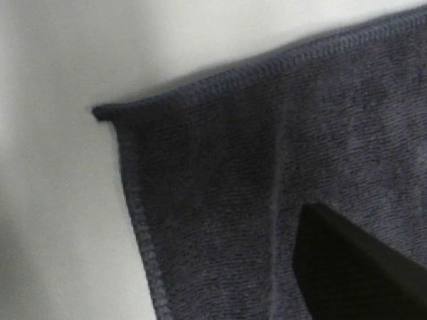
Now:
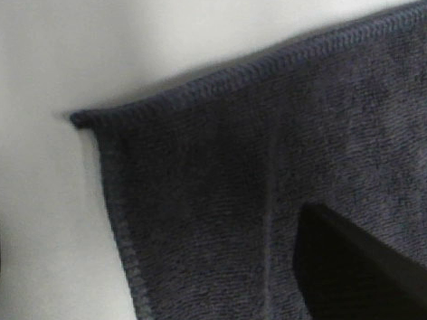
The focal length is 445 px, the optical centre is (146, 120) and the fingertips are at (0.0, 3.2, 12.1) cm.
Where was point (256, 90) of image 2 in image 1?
[263, 88]
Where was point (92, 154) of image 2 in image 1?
[112, 144]
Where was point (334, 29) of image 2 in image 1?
[335, 33]
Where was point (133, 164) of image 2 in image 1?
[149, 154]
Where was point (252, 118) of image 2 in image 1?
[259, 114]
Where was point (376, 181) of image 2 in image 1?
[377, 176]
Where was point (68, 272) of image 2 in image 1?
[87, 254]
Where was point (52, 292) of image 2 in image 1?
[72, 273]
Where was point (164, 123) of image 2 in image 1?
[177, 117]
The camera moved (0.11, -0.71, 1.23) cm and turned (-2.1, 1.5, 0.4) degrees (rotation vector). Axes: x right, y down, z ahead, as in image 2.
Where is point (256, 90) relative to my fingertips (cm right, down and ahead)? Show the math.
In image 1: (263, 88)
Lens distortion: small
With the camera's turn undone = (263, 88) rotated by (2.1, -1.5, -0.4) degrees = (251, 71)
Shift in y = 71 - 90 = -19 px
Pixels from centre = 71 - 120 = -49 px
Depth = (focal length * move down - pixels from centre * move ahead) / shift = (445 * (-0.71) - (-49) * 1.23) / (-19) = (-315.95 - (-60.27)) / (-19) = -255.68 / (-19) = 13.5 cm
Right of the camera = (x - centre x) * depth / focal length = (256 - 146) * 13.5 / 445 = 3.3 cm
Down from the camera = (y - centre y) * depth / focal length = (90 - 120) * 13.5 / 445 = -0.9 cm
From the fingertips = (right, down, depth) - fingertips = (3.3, -0.9, 13.5) - (0.0, 3.2, 12.1) = (3.3, -4.1, 1.4) cm
Is that point where the fingertips would close? no
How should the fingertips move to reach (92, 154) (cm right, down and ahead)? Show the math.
In image 1: (112, 144)
Lens distortion: small
With the camera's turn undone = (112, 144) rotated by (2.1, -1.5, -0.4) degrees = (100, 128)
Shift in y = 128 - 154 = -26 px
Pixels from centre = 128 - 120 = 8 px
Depth = (focal length * move down - pixels from centre * move ahead) / shift = (445 * (-0.71) - 8 * 1.23) / (-26) = (-315.95 - 9.84) / (-26) = -325.79 / (-26) = 12.5 cm
Right of the camera = (x - centre x) * depth / focal length = (92 - 146) * 12.5 / 445 = -1.5 cm
Down from the camera = (y - centre y) * depth / focal length = (154 - 120) * 12.5 / 445 = 1.0 cm
From the fingertips = (right, down, depth) - fingertips = (-1.5, 1.0, 12.5) - (0.0, 3.2, 12.1) = (-1.5, -2.2, 0.4) cm
Is that point where the fingertips would close? no
